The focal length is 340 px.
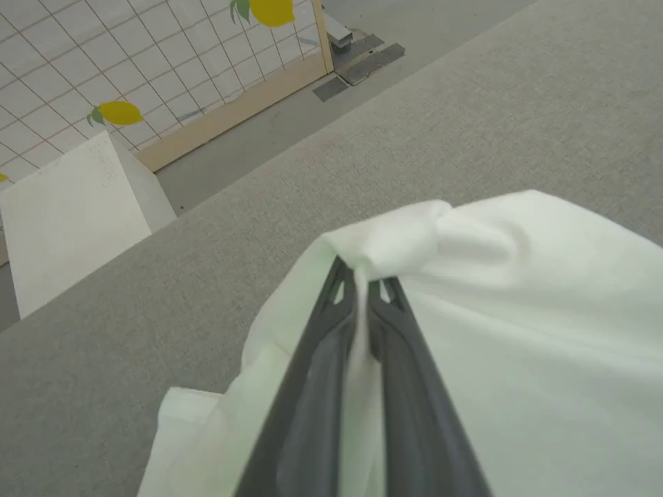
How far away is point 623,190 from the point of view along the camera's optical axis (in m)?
0.198

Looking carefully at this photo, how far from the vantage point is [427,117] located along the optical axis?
0.252 metres

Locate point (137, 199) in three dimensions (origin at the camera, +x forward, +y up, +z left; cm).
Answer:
(54.7, 7.8, 30.8)

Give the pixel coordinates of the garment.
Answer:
(565, 331)

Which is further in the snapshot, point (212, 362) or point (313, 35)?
point (313, 35)

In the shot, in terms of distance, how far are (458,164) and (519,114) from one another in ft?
0.222

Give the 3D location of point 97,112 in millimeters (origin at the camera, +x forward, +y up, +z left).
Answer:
(589, 237, 407)

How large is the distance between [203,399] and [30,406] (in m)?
0.121

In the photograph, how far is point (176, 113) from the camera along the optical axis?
0.671 metres

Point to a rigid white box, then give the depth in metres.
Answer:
[75,214], 0.553 metres

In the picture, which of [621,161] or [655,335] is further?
[621,161]

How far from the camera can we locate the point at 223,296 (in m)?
0.213

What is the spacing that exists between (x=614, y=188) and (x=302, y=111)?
0.682 m

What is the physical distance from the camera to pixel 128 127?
0.639 metres

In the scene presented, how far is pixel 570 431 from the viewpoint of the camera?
0.149m

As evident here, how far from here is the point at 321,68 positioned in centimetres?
77.8

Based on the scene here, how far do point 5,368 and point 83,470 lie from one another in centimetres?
10.2

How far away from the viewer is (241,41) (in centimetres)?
62.9

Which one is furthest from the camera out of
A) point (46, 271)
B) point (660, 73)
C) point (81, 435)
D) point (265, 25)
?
point (265, 25)
